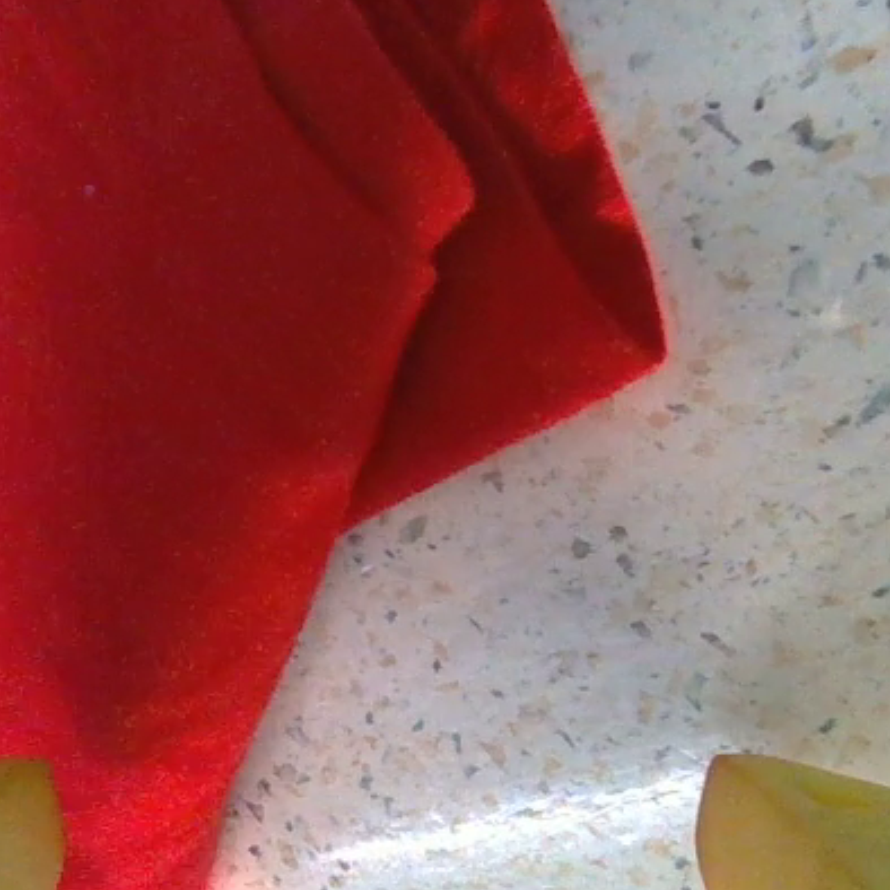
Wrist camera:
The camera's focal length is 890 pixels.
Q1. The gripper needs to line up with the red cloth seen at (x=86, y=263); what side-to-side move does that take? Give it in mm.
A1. left by 37

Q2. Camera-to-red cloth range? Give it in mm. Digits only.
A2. 111

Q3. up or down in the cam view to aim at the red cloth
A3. up

